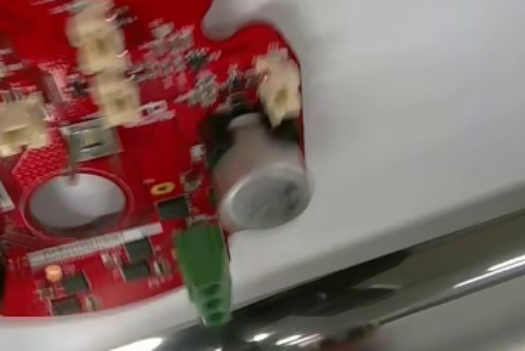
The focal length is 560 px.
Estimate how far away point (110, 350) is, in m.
0.144
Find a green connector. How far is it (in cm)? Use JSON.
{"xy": [203, 262], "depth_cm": 11.3}
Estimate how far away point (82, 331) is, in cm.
13.8
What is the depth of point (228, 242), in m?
0.129
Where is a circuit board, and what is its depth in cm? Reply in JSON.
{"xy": [79, 112], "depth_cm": 9.3}
